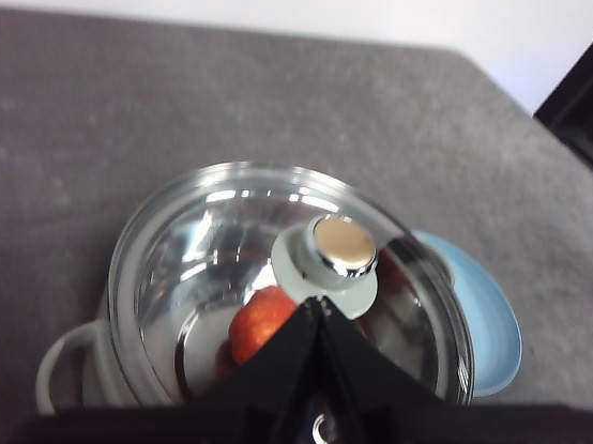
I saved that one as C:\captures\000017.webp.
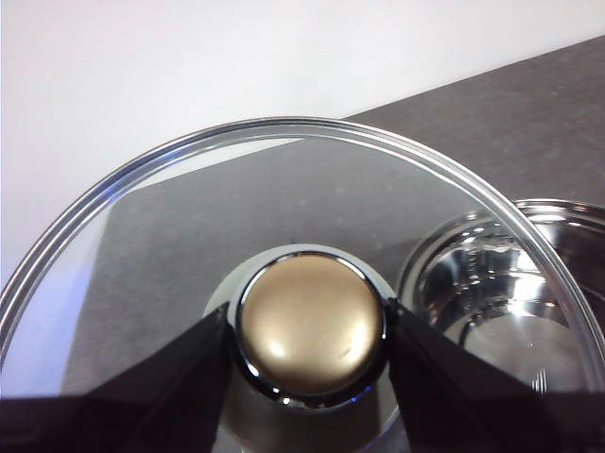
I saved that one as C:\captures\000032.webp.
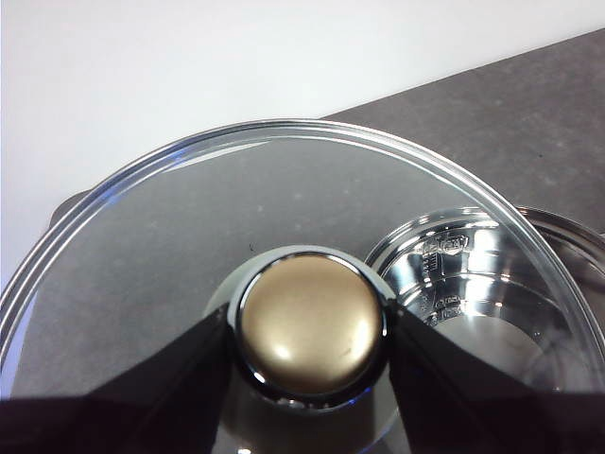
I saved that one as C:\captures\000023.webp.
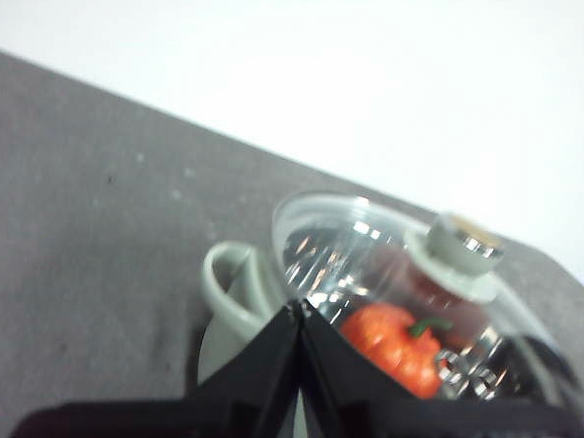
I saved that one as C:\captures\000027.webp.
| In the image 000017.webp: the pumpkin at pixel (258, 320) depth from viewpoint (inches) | 13.3 |
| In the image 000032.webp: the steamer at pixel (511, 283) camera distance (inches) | 17.3 |
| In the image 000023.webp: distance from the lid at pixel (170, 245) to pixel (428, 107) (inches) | 20.8 |
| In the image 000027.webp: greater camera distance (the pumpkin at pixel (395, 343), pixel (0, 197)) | pixel (0, 197) |
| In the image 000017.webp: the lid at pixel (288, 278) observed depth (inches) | 10.8 |
